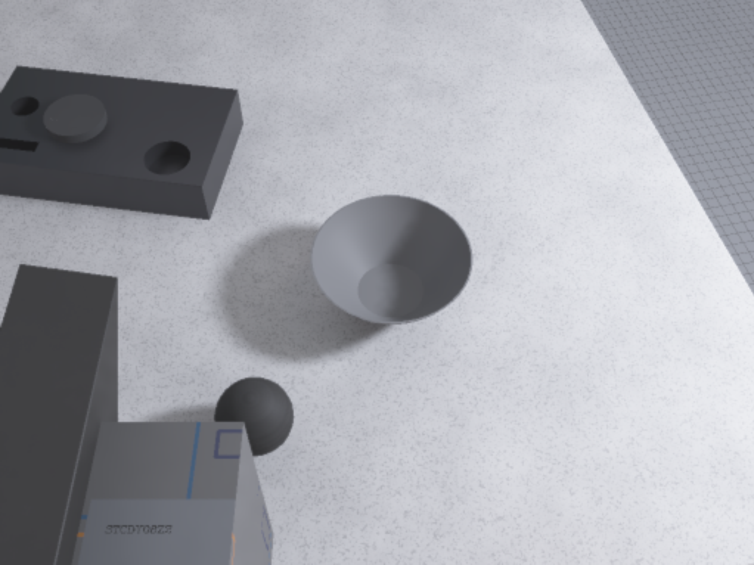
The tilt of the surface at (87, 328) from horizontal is 14 degrees.
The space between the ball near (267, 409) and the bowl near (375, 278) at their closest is 55 mm.
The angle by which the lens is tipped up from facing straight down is 36 degrees.
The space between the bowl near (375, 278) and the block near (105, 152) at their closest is 86 mm.
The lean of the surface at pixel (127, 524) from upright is 90 degrees.
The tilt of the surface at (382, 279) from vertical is 90 degrees.
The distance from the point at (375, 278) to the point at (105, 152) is 197 mm.
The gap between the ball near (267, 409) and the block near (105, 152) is 142 mm.
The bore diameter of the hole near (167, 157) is 31 mm.
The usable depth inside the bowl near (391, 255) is 35 mm.
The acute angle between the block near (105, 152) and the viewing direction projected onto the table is 82 degrees.
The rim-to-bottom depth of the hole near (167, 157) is 13 mm.
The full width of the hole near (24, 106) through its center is 19 mm.
